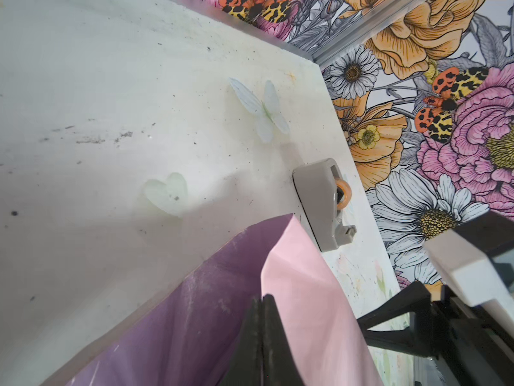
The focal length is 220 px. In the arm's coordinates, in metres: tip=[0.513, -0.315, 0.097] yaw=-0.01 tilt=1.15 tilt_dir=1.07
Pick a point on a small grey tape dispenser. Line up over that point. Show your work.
Small grey tape dispenser: at (319, 204)
Where the gripper would land: (172, 309)
Gap right in the image ≈ 0.176 m
Gap up in the image ≈ 0.116 m
Image right, in the arm's axes = (cos(yaw), sin(yaw)) = (cos(-0.01), sin(-0.01)) = (1.000, -0.010)
Image up, in the arm's axes = (-sin(yaw), cos(yaw)) = (0.010, 1.000)
Move = gap right × image right + gap up × image up = 0.176 × (1.000, -0.010) + 0.116 × (0.010, 1.000) = (0.177, 0.114) m
Target = tip + move = (0.513, -0.315) + (0.177, 0.114) = (0.690, -0.201) m
Length of the move = √(0.177² + 0.114²) = 0.211 m
Lined up to begin with (within 0.02 m)? 0.211 ≥ 0.02, so no
